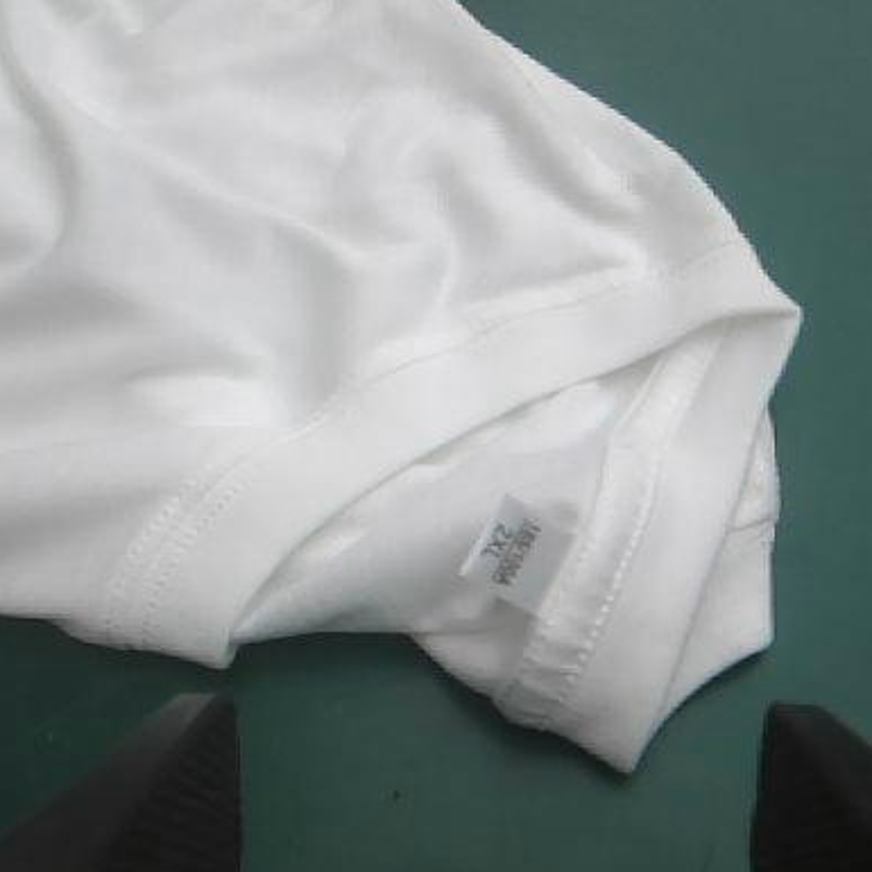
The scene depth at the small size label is 18.4 cm.
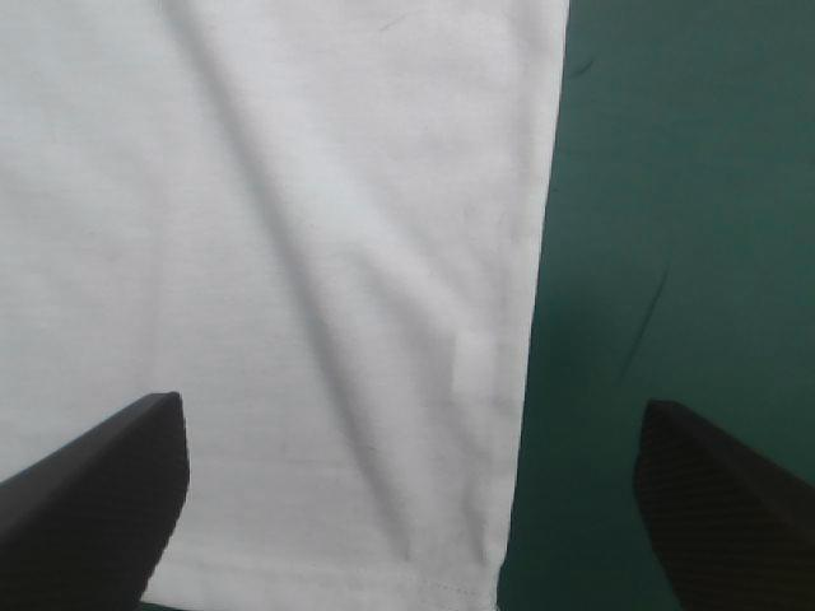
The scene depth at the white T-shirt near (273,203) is 21.0 cm.
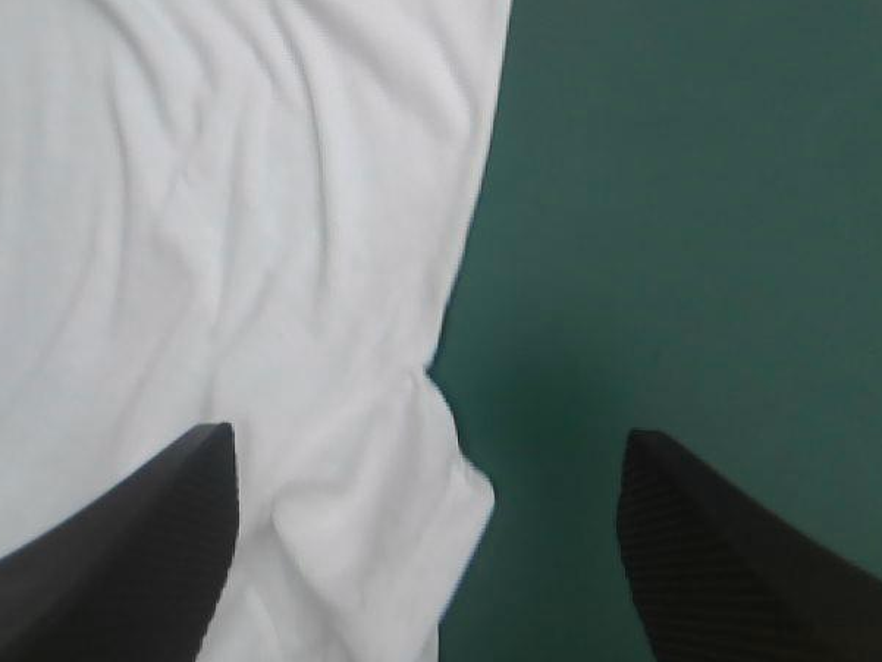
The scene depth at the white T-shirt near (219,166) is 37.3 cm.
